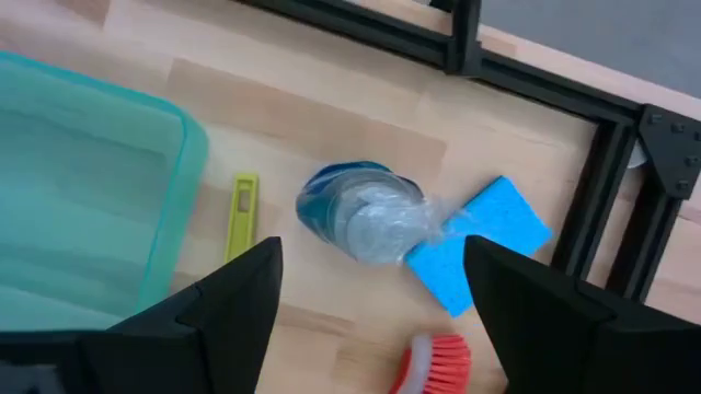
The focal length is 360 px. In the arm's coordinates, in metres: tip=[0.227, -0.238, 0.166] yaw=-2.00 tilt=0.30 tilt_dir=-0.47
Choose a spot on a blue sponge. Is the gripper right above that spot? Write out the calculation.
Blue sponge: pixel (497, 217)
Where the gripper would land: (365, 216)
Offset right in the picture ≈ 0.109 m
Offset up in the picture ≈ -0.008 m
Picture right, in the arm's axes = (cos(yaw), sin(yaw)) = (cos(-2.00), sin(-2.00)) = (-0.416, -0.909)
Picture up, in the arm's axes = (-sin(yaw), cos(yaw)) = (0.909, -0.416)
Move = offset right * picture right + offset up * picture up = 0.109 * (-0.416, -0.909) + (-0.008) * (0.909, -0.416) = (-0.053, -0.096) m
Goal = tip + move = (0.227, -0.238) + (-0.053, -0.096) = (0.174, -0.334) m
Distance to move = sqrt((-0.053)^2 + (-0.096)^2) = 0.110 m
Lined up (within 0.02 m)? 0.110 >= 0.02, so no
